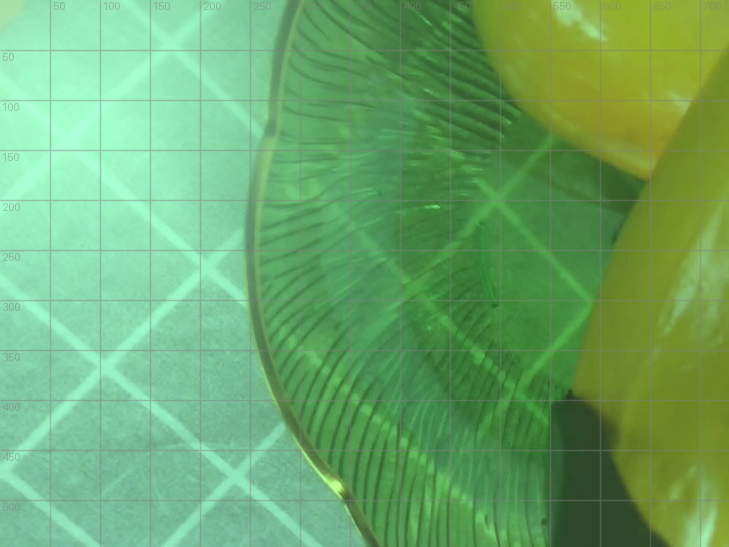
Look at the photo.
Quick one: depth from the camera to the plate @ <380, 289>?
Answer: Approximately 8.3 inches
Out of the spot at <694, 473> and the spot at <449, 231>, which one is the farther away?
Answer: The spot at <449, 231>
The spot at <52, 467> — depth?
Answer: Approximately 7.9 inches
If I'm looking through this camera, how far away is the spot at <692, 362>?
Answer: Approximately 3.8 inches
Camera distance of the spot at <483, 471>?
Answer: Approximately 8.7 inches
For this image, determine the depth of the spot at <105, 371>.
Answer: Approximately 8.0 inches
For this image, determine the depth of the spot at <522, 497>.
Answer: Approximately 8.8 inches
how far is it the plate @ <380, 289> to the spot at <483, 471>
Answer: Approximately 2.7 inches
